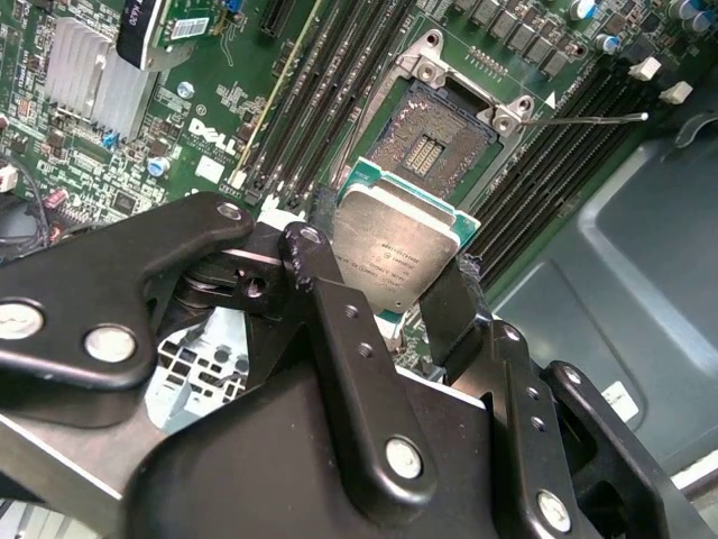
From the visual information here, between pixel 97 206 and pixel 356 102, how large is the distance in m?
0.16

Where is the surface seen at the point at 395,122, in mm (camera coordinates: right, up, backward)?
(19, 73, -225)

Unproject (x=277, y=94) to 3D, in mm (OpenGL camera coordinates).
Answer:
(-40, 86, -222)

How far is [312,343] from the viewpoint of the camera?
85mm

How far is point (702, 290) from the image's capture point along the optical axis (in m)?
0.17

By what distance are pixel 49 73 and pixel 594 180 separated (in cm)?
28.0

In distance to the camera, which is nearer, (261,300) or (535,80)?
(261,300)

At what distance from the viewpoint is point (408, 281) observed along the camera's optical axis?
15.7 cm

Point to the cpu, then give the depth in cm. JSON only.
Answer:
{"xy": [395, 248], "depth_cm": 15.0}

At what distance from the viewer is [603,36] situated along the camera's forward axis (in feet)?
0.66

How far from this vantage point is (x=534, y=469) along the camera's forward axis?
0.249 ft

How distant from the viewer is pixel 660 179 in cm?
21.1

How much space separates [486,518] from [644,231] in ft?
0.60

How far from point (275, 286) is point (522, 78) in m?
0.17

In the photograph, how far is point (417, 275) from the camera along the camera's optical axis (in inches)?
6.12

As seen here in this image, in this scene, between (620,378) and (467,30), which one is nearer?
(620,378)

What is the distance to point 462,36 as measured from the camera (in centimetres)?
20.5

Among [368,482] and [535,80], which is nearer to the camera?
[368,482]
